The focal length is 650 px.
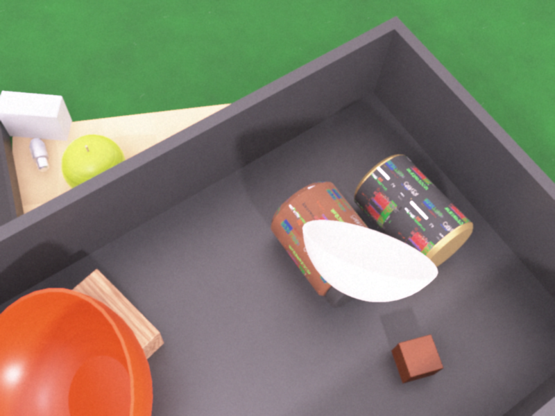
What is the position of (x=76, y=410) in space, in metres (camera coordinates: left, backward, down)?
(0.190, -0.612, 0.192)

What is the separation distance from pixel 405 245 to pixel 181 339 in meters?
0.243

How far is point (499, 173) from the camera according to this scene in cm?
66.8

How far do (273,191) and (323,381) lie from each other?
0.218 meters

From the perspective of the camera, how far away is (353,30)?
0.845 m

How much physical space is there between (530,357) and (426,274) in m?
0.190

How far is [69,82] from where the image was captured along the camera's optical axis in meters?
0.784

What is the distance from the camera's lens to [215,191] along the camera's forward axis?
0.730 meters

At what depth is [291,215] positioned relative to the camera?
2.112 ft

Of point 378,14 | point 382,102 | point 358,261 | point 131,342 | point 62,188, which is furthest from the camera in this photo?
point 378,14

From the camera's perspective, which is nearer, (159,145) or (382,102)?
(159,145)

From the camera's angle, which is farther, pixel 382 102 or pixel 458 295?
pixel 382 102

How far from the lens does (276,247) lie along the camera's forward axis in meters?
0.706

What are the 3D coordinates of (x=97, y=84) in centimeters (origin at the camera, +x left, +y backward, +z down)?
(21.8, -78.5, -14.9)

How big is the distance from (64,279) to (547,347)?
0.509 m

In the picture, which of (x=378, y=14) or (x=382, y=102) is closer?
(x=382, y=102)

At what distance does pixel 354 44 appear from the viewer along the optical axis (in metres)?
0.683

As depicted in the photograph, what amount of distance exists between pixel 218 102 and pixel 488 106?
0.333m

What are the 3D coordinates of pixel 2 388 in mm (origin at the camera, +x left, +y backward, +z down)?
(257, -605, 169)

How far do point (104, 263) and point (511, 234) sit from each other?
17.30 inches

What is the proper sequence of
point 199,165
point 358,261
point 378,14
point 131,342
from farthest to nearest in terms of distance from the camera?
point 378,14
point 199,165
point 358,261
point 131,342

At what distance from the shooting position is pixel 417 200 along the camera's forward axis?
65.2cm

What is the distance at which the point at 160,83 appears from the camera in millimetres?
791
